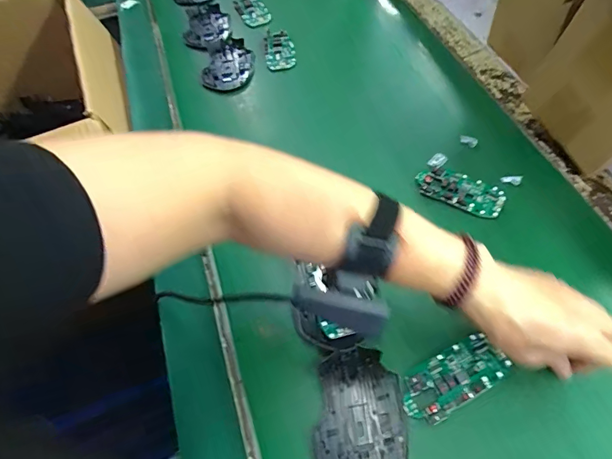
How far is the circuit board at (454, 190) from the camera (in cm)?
46.8
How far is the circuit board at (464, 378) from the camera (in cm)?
34.6
